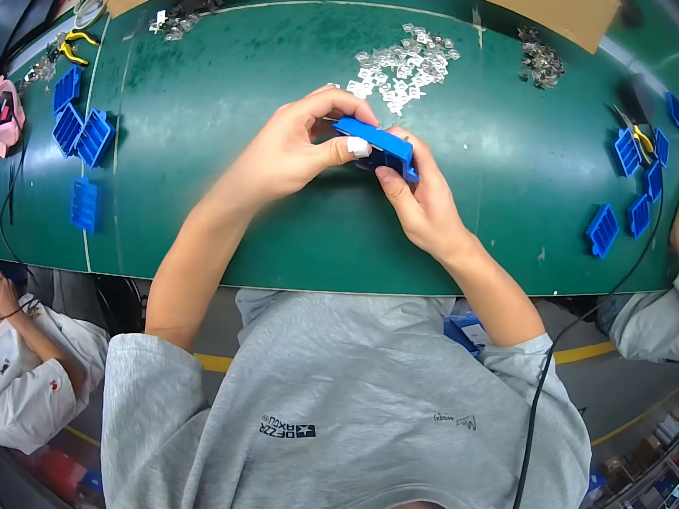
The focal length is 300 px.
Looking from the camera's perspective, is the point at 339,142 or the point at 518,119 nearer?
the point at 339,142

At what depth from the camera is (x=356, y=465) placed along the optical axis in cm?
18.8

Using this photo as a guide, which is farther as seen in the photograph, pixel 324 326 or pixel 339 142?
pixel 324 326

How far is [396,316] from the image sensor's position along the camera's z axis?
1.539 feet

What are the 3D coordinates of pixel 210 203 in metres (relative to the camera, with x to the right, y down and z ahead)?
(-0.113, -0.045, 0.240)

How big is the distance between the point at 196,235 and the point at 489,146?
0.345 m

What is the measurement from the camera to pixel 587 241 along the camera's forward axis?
0.333 metres

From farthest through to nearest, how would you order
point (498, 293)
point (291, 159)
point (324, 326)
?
point (324, 326), point (498, 293), point (291, 159)

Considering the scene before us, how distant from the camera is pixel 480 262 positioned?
11.25 inches

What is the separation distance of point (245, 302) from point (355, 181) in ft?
1.020

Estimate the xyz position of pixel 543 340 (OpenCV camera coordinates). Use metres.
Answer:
(0.268, 0.114, 0.312)

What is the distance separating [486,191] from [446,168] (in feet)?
0.200

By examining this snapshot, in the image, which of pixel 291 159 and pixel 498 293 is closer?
pixel 291 159

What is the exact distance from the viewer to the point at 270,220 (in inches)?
13.28

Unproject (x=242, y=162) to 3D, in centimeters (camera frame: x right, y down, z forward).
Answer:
(-8.0, -7.6, 22.9)

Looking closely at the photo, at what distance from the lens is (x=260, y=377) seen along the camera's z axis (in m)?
0.279

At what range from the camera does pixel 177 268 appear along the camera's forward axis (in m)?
0.272

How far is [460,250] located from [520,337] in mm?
166

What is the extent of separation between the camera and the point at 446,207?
0.827 ft

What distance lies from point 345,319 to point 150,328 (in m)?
0.272

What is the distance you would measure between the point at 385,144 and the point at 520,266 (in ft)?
0.889

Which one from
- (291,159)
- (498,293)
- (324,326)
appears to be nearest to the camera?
(291,159)

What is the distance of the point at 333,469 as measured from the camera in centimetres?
18.0
